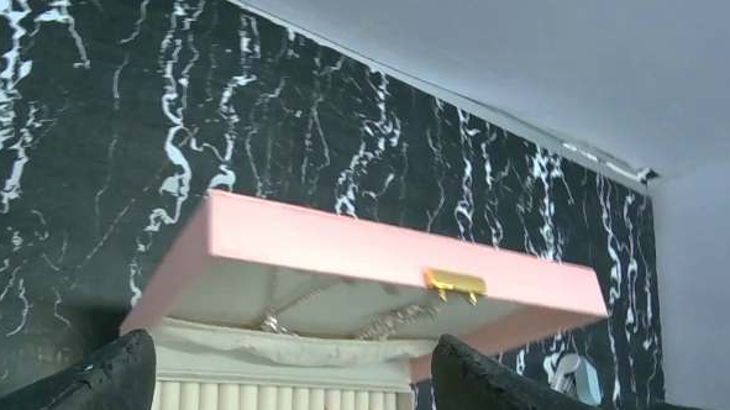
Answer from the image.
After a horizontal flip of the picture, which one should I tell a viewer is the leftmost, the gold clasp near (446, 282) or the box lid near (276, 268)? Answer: The gold clasp.
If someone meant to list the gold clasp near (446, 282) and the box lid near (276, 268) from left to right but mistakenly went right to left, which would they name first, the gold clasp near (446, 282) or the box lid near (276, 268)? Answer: The gold clasp.
